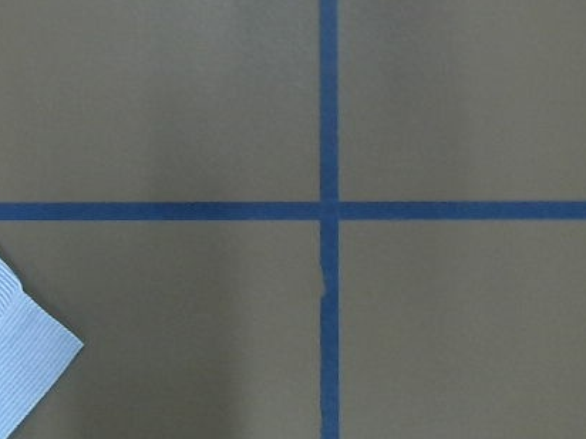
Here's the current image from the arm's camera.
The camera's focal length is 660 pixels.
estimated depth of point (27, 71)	36.0 centimetres
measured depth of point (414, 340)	34.7 centimetres
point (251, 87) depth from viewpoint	35.9 centimetres
